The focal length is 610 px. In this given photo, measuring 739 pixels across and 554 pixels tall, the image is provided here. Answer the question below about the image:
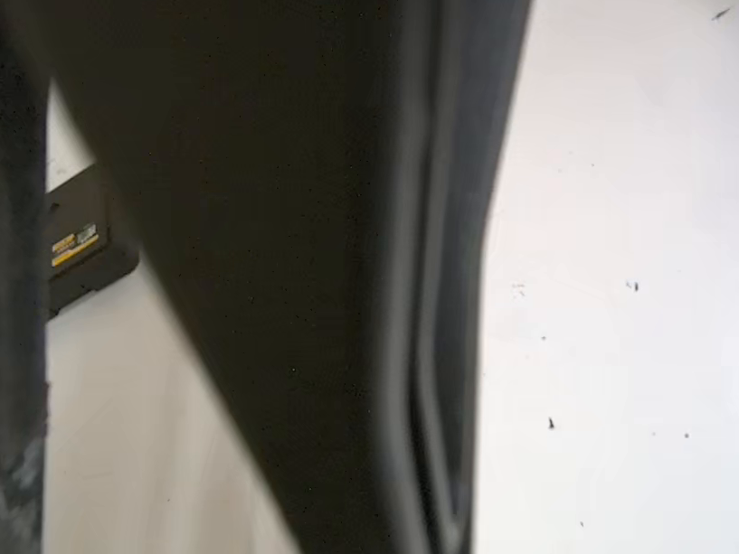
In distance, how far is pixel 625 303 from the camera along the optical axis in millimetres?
265

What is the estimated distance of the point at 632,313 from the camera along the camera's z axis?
26.2cm

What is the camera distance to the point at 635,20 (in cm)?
32.9

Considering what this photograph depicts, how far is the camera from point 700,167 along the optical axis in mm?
280

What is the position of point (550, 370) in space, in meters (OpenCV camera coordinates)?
(0.074, 0.036, 0.262)

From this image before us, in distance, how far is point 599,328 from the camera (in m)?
0.264

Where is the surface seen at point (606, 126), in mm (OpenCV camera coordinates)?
(113, -69, 307)

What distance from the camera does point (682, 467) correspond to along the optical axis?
0.231 m

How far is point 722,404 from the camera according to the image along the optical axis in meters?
0.236

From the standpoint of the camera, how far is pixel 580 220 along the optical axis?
0.947 ft

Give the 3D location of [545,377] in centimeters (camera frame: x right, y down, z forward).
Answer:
(7.2, 3.9, 26.2)

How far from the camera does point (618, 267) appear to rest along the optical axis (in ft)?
0.895

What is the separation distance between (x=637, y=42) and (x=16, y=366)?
0.327 metres
